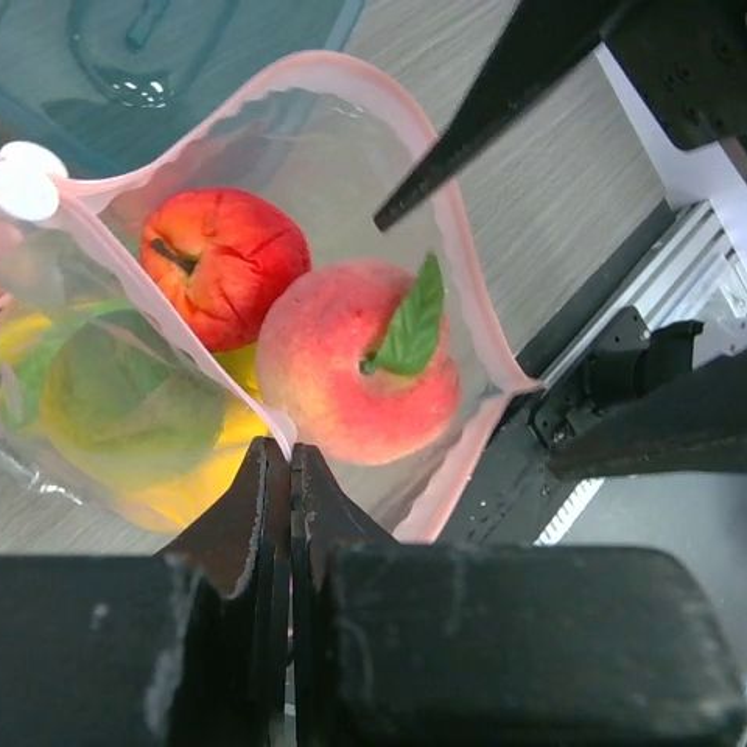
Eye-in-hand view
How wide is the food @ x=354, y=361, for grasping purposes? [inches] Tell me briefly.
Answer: The physical width of the food @ x=354, y=361 comes out to 2.5 inches.
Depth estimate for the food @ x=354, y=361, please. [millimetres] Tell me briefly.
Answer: Looking through the camera, the food @ x=354, y=361 is about 195 millimetres away.
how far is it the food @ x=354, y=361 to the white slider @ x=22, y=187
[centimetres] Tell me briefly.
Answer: The real-world distance between the food @ x=354, y=361 and the white slider @ x=22, y=187 is approximately 10.6 centimetres.
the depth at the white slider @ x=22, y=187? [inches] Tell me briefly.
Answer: The white slider @ x=22, y=187 lies at roughly 5.4 inches from the camera.
